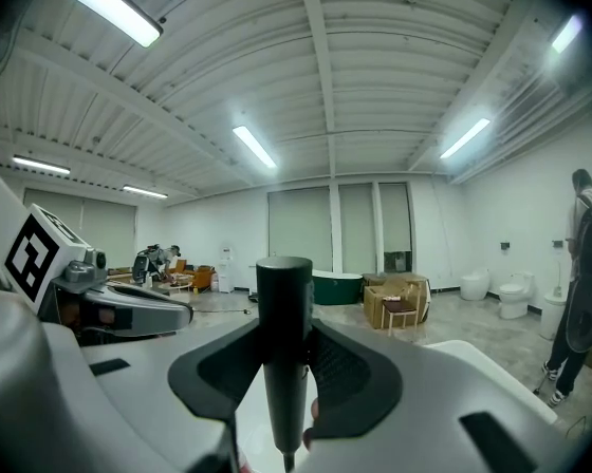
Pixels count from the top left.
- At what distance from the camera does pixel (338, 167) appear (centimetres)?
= 347.5
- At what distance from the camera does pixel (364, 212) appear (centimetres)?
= 364.8
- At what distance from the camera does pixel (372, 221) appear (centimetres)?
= 359.6
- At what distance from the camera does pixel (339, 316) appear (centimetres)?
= 245.9
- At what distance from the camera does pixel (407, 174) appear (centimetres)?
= 332.7
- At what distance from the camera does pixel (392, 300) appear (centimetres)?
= 183.1
